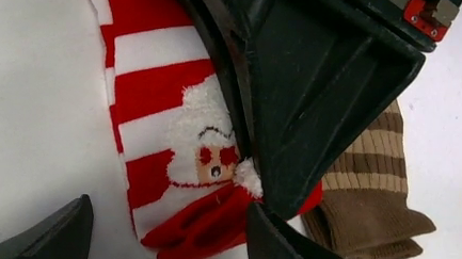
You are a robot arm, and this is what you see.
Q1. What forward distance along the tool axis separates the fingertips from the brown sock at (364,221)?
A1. The along-axis distance from the fingertips to the brown sock at (364,221) works out to 2.5 centimeters.

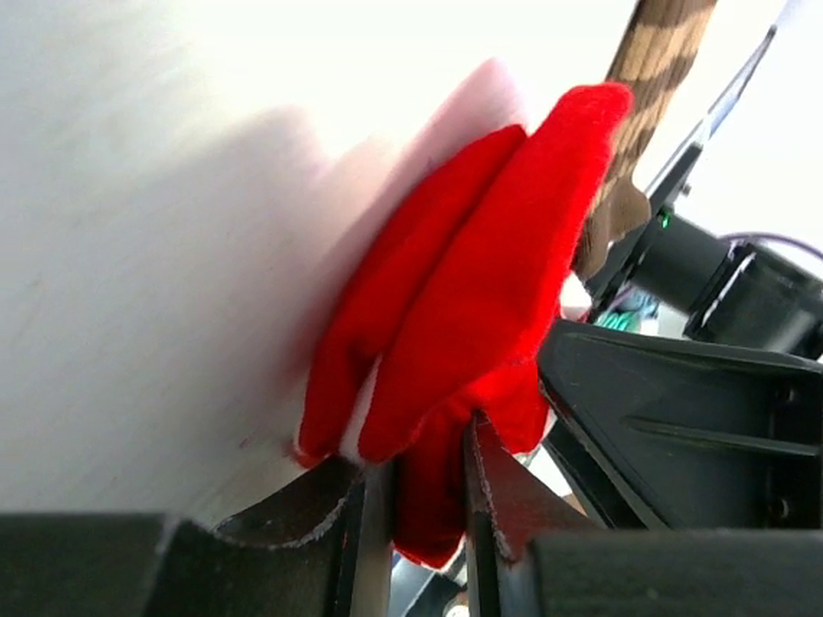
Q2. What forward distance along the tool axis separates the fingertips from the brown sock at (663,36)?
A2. The along-axis distance from the fingertips to the brown sock at (663,36) works out to 8.1 centimeters.

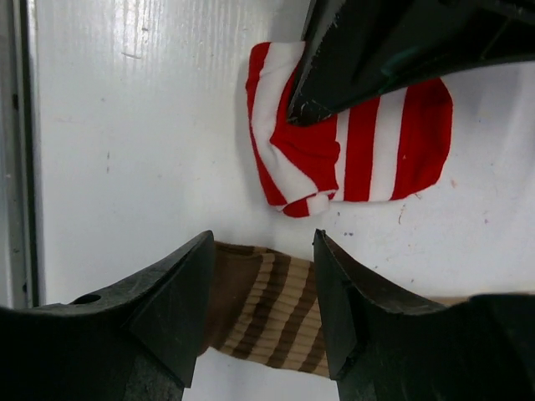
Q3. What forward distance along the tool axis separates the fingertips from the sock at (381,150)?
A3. The along-axis distance from the fingertips to the sock at (381,150) works out to 6.5 centimeters.

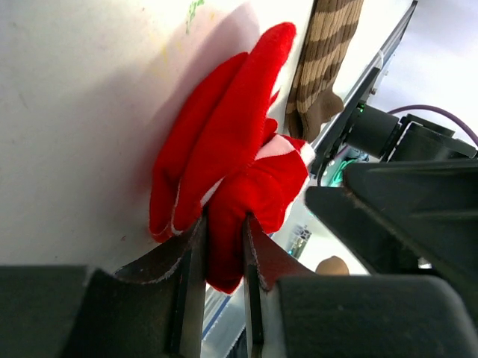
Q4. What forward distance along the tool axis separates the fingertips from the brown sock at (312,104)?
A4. The along-axis distance from the fingertips to the brown sock at (312,104) works out to 8.2 centimeters.

